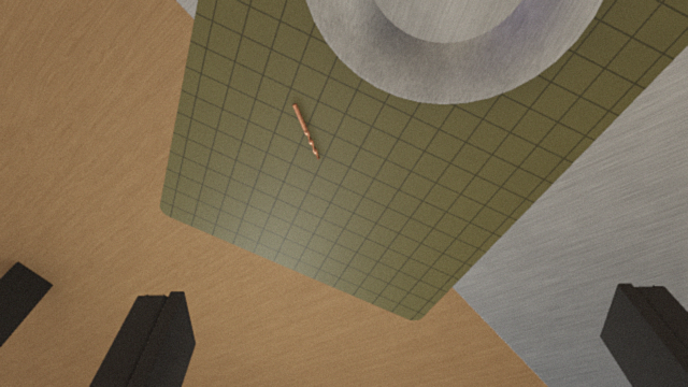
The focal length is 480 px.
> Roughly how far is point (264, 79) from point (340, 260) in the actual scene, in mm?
217 mm.
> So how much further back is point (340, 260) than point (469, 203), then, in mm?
85 mm.
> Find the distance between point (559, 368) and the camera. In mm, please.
564 mm.
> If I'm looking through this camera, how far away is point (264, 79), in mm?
397 mm.
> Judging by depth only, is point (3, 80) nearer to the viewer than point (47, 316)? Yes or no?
Yes.
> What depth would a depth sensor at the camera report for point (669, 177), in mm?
380 mm.
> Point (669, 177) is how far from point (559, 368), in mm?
285 mm.
